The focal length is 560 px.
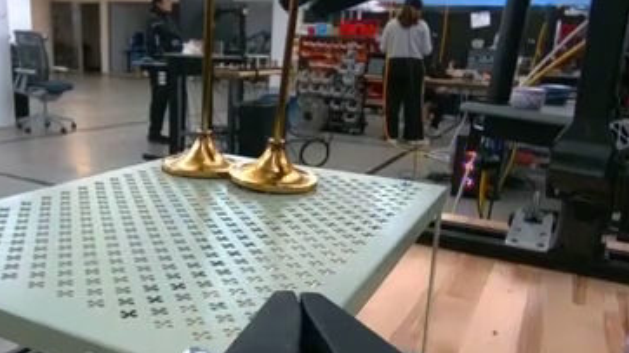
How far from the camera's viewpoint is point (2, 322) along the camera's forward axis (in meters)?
0.221

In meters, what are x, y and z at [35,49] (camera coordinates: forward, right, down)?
(4.178, -2.150, -0.983)

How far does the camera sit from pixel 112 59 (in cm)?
474.7

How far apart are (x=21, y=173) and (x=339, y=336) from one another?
3.447 metres

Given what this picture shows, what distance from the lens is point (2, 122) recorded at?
4.104m

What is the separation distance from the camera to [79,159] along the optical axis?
3334 millimetres

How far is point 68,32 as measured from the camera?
15.494 ft

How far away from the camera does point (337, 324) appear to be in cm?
8.9

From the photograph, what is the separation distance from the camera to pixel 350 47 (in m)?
4.198

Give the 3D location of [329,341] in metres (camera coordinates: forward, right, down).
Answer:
(0.082, 0.002, 0.024)

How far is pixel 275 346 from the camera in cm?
7.9
